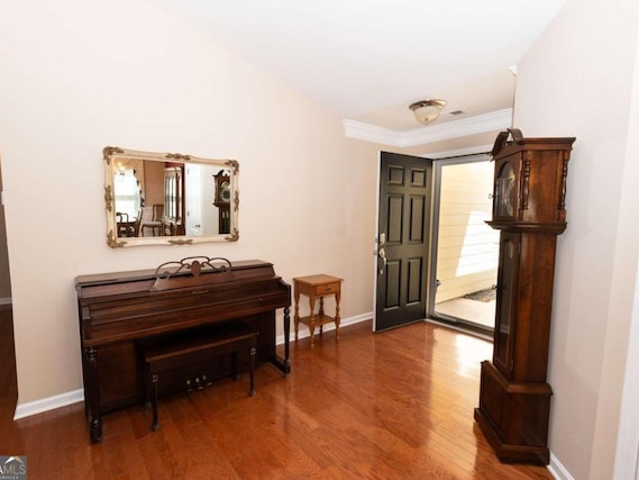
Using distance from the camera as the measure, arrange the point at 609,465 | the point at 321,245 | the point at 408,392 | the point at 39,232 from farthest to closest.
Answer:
the point at 321,245, the point at 408,392, the point at 39,232, the point at 609,465

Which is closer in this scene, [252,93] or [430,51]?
[430,51]

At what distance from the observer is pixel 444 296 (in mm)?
5109

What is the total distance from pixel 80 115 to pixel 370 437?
2903 mm

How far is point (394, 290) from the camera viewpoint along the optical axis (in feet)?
13.0

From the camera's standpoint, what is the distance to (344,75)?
2943 mm

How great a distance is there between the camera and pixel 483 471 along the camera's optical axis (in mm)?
1838

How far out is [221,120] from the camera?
289 cm

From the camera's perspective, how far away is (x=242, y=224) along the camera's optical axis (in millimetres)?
3096

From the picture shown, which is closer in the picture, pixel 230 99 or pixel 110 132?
pixel 110 132

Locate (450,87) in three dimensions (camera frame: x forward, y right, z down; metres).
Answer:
(2.87, 1.14, -1.32)

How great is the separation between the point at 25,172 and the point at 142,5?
4.82ft

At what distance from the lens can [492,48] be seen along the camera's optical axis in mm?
2296

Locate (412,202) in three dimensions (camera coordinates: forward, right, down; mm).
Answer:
(4016, 1127, -449)

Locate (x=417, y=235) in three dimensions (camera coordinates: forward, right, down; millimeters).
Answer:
(4133, 1215, -56)

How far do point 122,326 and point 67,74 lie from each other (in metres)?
1.73

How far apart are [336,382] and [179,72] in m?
2.84

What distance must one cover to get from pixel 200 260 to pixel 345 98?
2.11 m

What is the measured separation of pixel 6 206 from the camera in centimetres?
208

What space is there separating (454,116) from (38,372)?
14.3ft

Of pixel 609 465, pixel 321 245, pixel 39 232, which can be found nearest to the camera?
pixel 609 465

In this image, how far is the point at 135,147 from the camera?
248cm

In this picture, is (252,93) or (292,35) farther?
(252,93)
